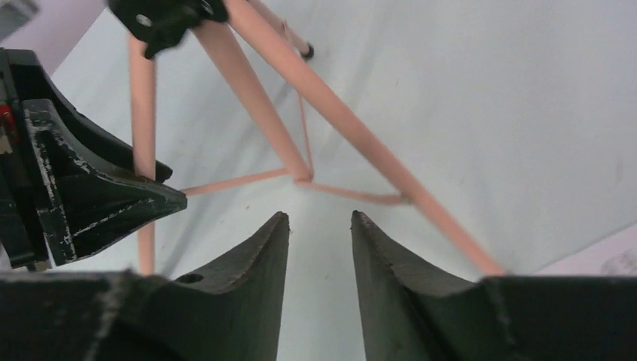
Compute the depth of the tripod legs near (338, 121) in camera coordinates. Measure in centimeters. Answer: About 16.9 centimeters
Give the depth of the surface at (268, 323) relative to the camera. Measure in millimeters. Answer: About 95 millimeters
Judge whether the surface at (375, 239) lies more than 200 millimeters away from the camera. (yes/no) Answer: No
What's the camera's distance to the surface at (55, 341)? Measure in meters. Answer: About 0.030 meters
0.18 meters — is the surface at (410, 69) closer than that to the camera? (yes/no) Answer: No
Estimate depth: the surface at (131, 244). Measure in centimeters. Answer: About 39.2 centimeters
